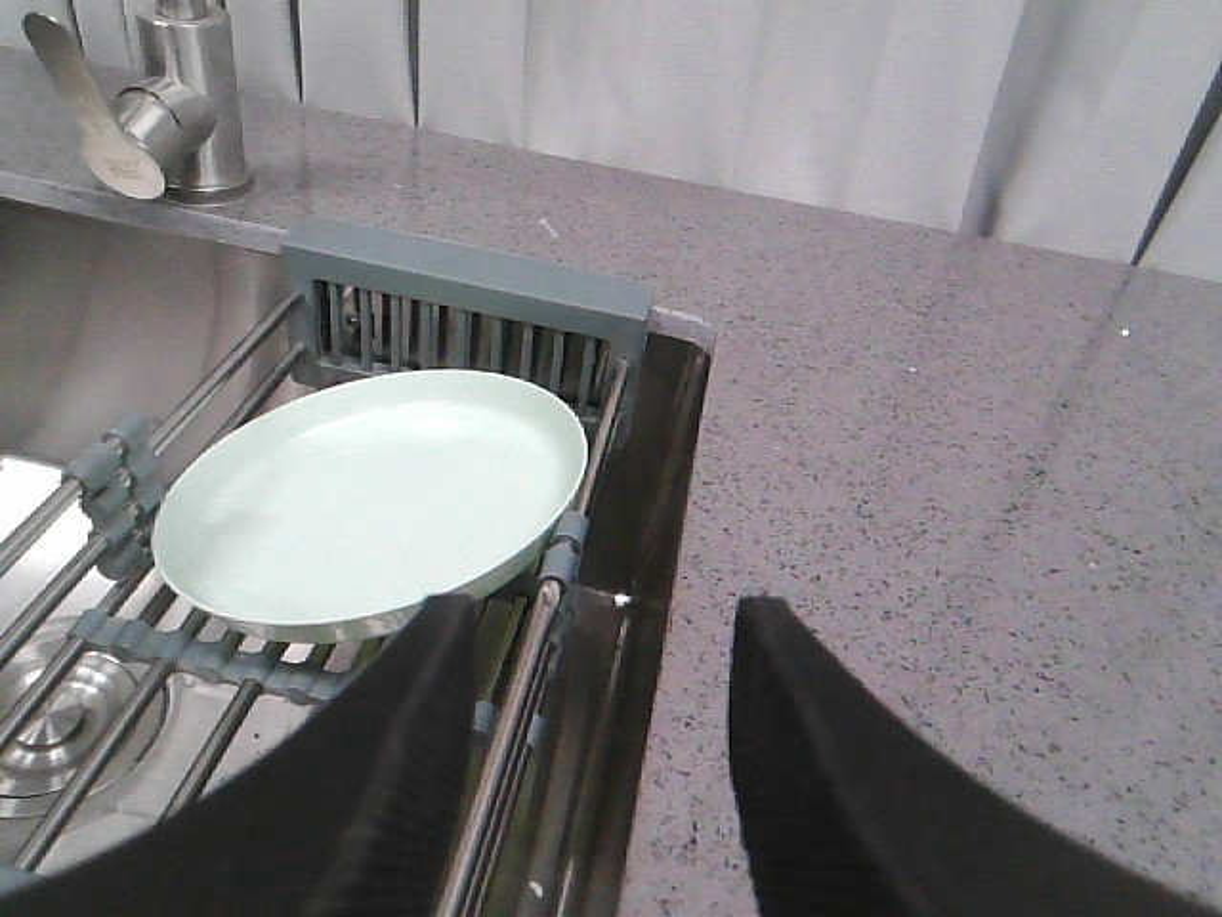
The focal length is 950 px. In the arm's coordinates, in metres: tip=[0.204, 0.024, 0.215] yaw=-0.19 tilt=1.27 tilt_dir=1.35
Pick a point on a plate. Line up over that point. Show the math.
Plate: pixel (375, 495)
Where the gripper would land: below the image
Offset right in the image ≈ -0.080 m
Offset up in the image ≈ 0.242 m
Image right, in the arm's axes = (cos(yaw), sin(yaw)) = (cos(-0.19), sin(-0.19)) = (0.982, -0.189)
Image up, in the arm's axes = (-sin(yaw), cos(yaw)) = (0.189, 0.982)
Move = offset right · image right + offset up · image up = -0.080 · (0.982, -0.189) + 0.242 · (0.189, 0.982) = (-0.033, 0.253) m
Goal = tip + move = (0.204, 0.024) + (-0.033, 0.253) = (0.171, 0.277) m
Distance to move = √((-0.033)² + 0.253²) = 0.255 m
Lined up already (within 0.02 m)? 0.255 ≥ 0.02, so no
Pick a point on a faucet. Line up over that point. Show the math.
Faucet: pixel (172, 128)
Where the gripper would land: below the image
Offset right in the image ≈ -0.200 m
Offset up in the image ≈ 0.383 m
Image right, in the arm's axes = (cos(yaw), sin(yaw)) = (cos(-0.19), sin(-0.19)) = (0.982, -0.189)
Image up, in the arm's axes = (-sin(yaw), cos(yaw)) = (0.189, 0.982)
Move = offset right · image right + offset up · image up = -0.200 · (0.982, -0.189) + 0.383 · (0.189, 0.982) = (-0.124, 0.414) m
Goal = tip + move = (0.204, 0.024) + (-0.124, 0.414) = (0.080, 0.438) m
Distance to move = √((-0.124)² + 0.414²) = 0.432 m
Lined up already (within 0.02 m)? 0.432 ≥ 0.02, so no
